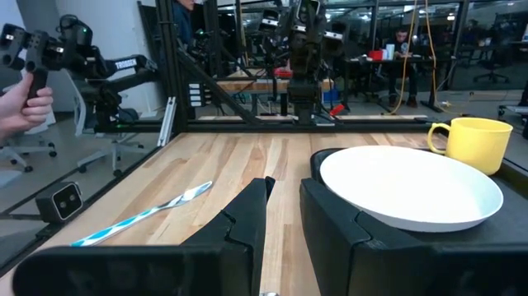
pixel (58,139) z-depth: 326.4 centimetres
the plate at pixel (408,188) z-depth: 44.3 centimetres
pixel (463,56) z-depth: 375.0 centimetres
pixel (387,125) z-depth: 73.4 centimetres
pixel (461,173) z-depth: 43.7 centimetres
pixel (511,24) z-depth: 356.7 centimetres
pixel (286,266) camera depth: 30.5 centimetres
